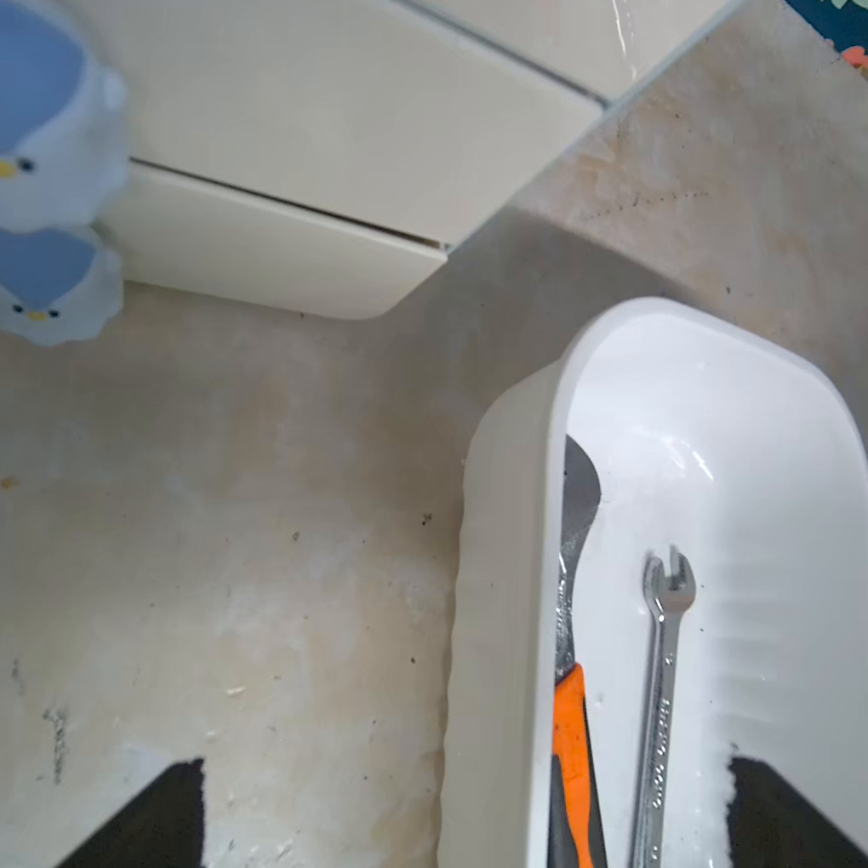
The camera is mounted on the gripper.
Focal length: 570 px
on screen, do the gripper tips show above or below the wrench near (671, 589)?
below
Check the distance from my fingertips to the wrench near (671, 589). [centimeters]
16.9
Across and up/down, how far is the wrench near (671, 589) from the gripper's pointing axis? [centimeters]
right by 8.1, down by 6.6
